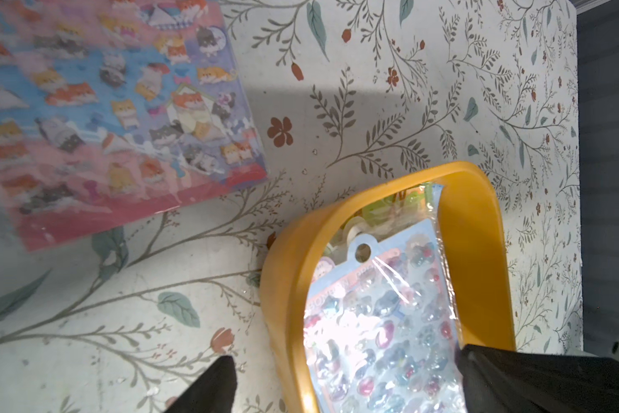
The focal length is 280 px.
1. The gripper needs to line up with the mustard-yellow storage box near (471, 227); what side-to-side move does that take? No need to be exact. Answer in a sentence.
The arm's lateral step to align the jaws with the mustard-yellow storage box is 0.09 m to the right.
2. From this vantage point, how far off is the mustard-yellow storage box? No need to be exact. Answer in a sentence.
The distance between the lens and the mustard-yellow storage box is 0.19 m.
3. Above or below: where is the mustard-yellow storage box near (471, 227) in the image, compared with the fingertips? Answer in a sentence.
In the image, the mustard-yellow storage box near (471, 227) is above the fingertips.
